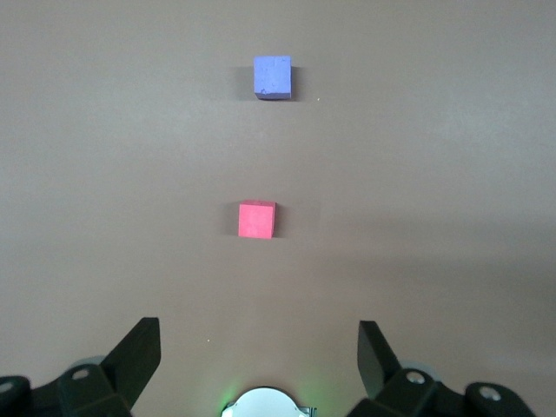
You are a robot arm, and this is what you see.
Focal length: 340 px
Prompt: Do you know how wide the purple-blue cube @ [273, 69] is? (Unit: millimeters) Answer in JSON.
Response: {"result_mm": 59}

